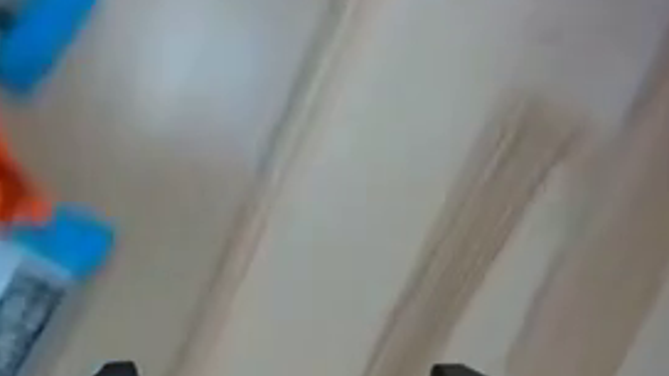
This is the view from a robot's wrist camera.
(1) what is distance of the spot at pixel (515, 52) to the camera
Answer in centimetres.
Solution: 24.2 cm
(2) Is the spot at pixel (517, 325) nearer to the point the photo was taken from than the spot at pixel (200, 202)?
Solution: nope
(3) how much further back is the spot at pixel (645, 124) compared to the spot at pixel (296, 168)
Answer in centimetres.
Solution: 4.3 cm
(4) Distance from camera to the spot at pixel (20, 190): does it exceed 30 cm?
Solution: nope
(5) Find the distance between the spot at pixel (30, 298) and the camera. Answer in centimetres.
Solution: 19.0 cm
